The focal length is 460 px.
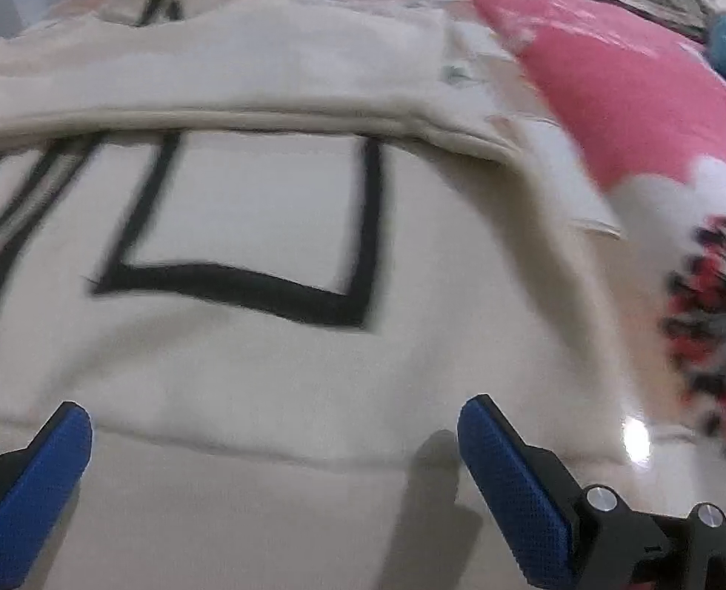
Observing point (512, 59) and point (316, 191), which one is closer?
point (316, 191)

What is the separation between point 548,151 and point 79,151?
270 millimetres

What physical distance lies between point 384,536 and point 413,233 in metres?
0.125

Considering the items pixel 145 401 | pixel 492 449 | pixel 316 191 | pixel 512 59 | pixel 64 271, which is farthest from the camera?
pixel 512 59

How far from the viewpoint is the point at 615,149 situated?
0.790 ft

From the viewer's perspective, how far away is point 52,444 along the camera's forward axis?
0.264 feet

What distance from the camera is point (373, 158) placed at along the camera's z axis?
0.229 meters

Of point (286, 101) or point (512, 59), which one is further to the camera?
point (512, 59)

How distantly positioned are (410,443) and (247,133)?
0.600 ft

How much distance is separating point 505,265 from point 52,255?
7.75 inches

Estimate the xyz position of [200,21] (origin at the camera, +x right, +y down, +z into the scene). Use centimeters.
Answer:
(-12.9, -23.6, 32.3)

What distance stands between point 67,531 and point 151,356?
0.227ft

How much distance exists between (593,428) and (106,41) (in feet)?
1.386

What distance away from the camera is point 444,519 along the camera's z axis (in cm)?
12.1

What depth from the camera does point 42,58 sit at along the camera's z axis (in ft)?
0.925

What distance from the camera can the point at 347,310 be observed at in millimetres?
168

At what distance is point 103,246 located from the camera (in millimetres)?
175

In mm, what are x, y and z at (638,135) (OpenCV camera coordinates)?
(178, -94, 236)

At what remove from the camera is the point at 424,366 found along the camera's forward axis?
0.511ft

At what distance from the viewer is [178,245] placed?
178 mm

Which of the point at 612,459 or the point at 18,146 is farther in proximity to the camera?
the point at 18,146

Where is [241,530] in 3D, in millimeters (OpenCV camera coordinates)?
(-32, 69, 117)

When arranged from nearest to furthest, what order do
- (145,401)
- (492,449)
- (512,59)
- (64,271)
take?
(492,449)
(145,401)
(64,271)
(512,59)
